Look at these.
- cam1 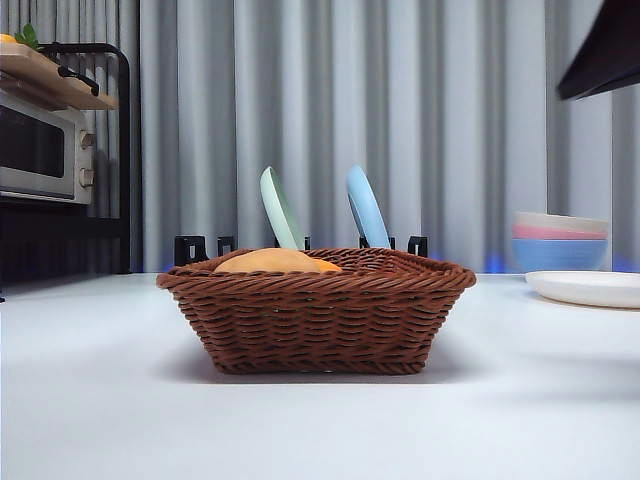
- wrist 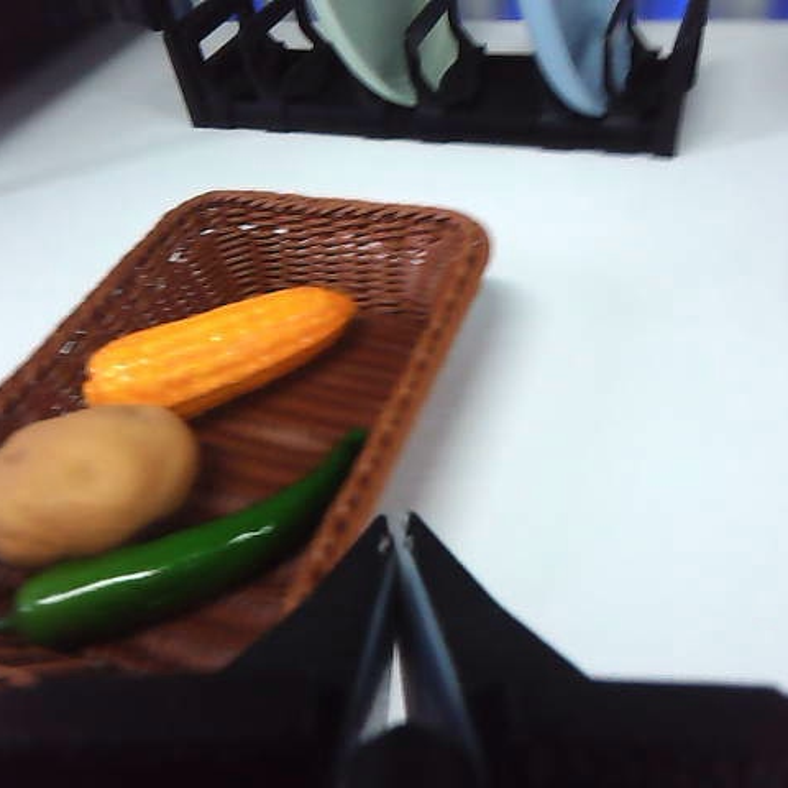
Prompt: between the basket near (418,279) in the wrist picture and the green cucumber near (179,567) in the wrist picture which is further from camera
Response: basket

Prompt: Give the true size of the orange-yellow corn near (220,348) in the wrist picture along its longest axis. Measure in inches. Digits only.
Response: 5.5

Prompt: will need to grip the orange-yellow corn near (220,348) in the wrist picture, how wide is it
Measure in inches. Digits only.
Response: 1.8

